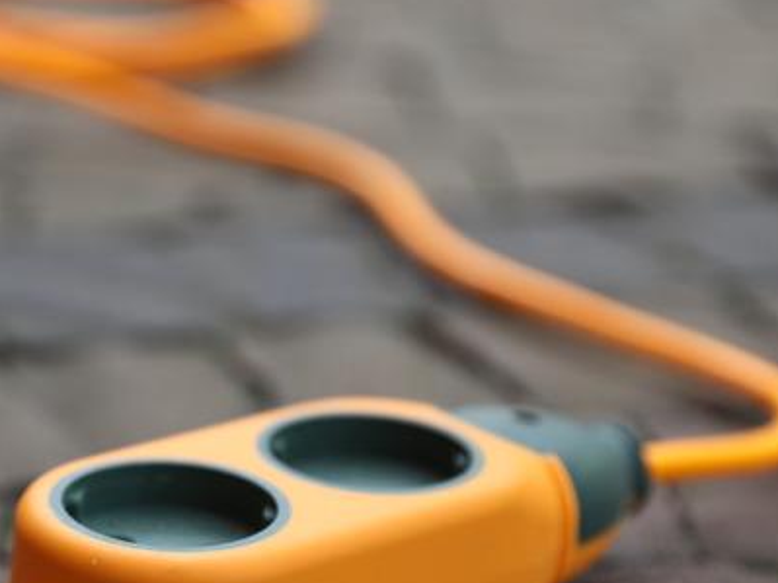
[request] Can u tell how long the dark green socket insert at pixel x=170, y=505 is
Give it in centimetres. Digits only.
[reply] 4.2
